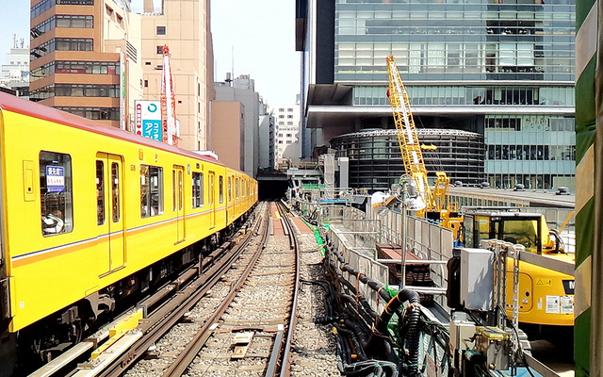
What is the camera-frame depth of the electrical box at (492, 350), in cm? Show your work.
Edges: (492, 326), (492, 370)
Real span parallel to the image plane ≈ 27.1 cm
Span in the image = 370 - 326 = 44 px
Focal length ≈ 480 px
Distance = focal length * real span / span in the image = 480 * 27.1 / 44 = 295.6 cm
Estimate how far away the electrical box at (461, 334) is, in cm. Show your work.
Edges: (453, 320), (453, 353)
Real span parallel to the image plane ≈ 22.3 cm
Span in the image = 353 - 320 = 33 px
Distance = focal length * real span / span in the image = 480 * 22.3 / 33 = 324.4 cm
